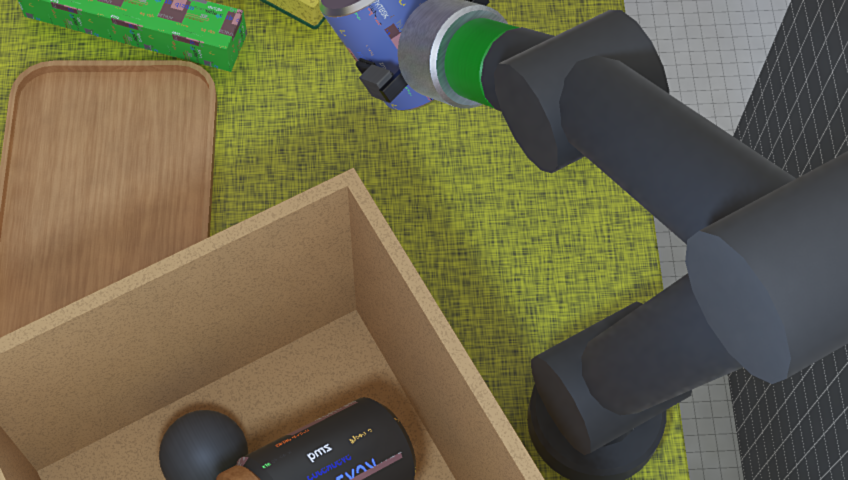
Q: Does pixel (x=402, y=386) fall at a range of less than 2000 mm from the camera? Return a boolean.
A: true
Q: What's the distance from my viewpoint to the tray at pixel (x=100, y=177)? Report lengths in mm.
A: ~1206 mm
Q: How far does the ball at pixel (x=201, y=446) lie from the point of view of this shot? Report lengths in mm.
A: ~1037 mm
Q: Determine the distance from the tray at pixel (x=100, y=177) to the ball at pixel (x=201, y=446). Report lengths in mm.
A: ~289 mm
